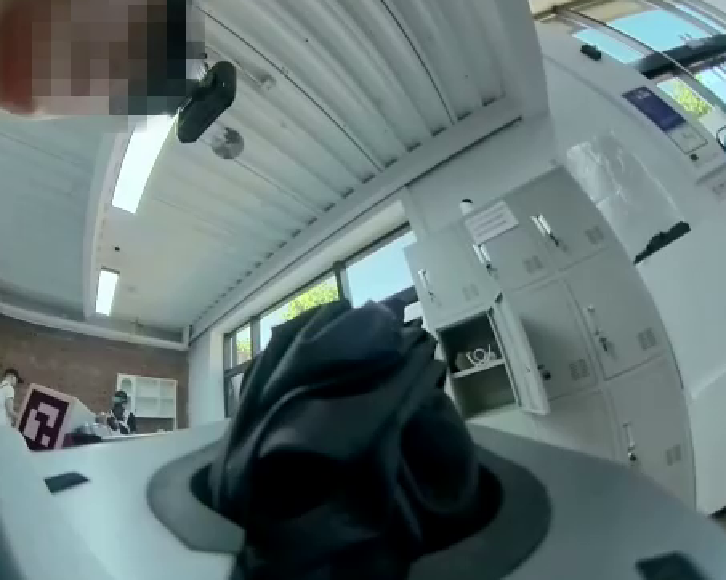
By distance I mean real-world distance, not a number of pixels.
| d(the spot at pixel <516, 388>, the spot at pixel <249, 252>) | 274 cm |
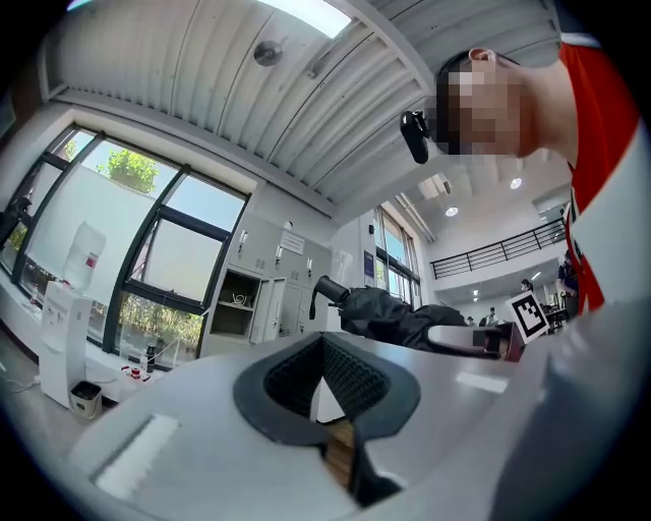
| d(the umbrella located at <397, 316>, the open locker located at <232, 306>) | 103 cm |
